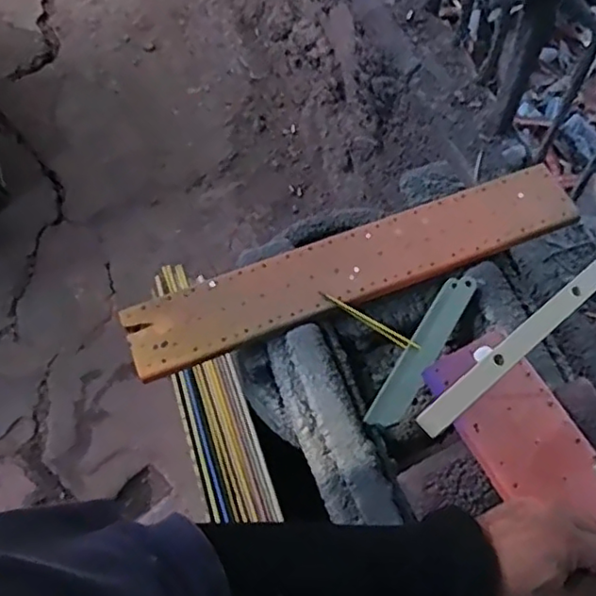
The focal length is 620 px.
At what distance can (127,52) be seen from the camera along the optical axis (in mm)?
2115

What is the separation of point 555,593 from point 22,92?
2.181 meters

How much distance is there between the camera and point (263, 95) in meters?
1.977

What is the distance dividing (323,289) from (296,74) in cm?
138.3

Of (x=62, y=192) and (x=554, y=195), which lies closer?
(x=554, y=195)

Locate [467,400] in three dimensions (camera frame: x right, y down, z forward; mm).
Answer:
(102, 62, 372)

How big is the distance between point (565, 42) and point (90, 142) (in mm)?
1462

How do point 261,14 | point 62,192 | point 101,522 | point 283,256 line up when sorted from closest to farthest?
point 101,522
point 283,256
point 62,192
point 261,14

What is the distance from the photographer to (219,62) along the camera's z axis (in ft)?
6.884

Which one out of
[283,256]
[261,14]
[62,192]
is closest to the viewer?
[283,256]

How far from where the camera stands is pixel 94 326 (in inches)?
64.44

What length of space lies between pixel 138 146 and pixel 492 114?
3.588ft

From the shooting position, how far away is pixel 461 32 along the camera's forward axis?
53.15 inches

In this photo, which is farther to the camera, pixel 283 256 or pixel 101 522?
pixel 283 256

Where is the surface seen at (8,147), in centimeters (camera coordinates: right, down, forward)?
(-91.7, -47.7, 197.1)

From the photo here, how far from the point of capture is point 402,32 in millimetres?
1396

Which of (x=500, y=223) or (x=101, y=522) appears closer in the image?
(x=101, y=522)

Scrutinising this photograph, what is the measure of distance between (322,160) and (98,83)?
82.8 cm

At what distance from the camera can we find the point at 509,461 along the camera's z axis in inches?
19.90

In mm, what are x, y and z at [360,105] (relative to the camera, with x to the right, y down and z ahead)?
(160, -490, 1578)

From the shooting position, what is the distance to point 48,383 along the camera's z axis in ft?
5.124

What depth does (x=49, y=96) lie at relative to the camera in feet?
6.748

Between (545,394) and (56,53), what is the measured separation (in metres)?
2.141
